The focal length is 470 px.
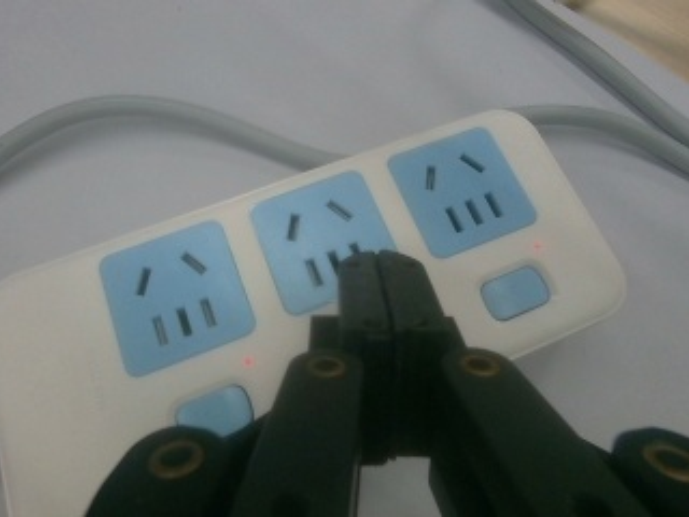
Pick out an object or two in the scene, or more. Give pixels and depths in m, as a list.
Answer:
- small blue button (515, 294): 0.128 m

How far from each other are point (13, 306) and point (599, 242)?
6.33 inches

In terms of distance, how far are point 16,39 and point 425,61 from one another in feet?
0.54

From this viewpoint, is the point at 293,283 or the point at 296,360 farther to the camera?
the point at 293,283

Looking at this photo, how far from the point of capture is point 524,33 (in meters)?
0.20

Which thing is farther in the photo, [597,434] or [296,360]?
[597,434]

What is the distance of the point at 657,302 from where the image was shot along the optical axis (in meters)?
0.16

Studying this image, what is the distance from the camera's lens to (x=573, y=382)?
5.93 inches

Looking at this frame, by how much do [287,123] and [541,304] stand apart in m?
0.11

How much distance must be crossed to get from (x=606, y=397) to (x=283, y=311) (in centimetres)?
10.7

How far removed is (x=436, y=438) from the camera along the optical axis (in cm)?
7.6

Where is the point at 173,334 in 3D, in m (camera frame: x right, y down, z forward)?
(-0.044, 0.020, 0.119)

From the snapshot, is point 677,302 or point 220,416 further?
point 677,302

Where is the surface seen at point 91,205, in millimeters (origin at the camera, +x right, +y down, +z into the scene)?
(-89, -19, 162)

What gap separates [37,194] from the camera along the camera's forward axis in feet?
0.53

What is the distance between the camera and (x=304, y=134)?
176 millimetres

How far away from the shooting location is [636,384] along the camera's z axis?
0.498ft

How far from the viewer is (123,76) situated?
0.18 meters
